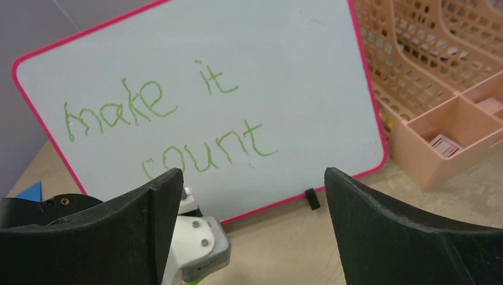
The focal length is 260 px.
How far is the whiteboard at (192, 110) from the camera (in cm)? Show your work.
True size ~ 41.5 cm
Opposite edges: (61, 155), (360, 54)
Size in pixels = sqrt((360 - 61)**2 + (155 - 54)**2) = 316 px
Distance = focal length * true size / size in pixels = 260 * 41.5 / 316 = 34.1 cm
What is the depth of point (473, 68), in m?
0.383
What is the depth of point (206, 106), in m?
0.332
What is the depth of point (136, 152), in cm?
34.7
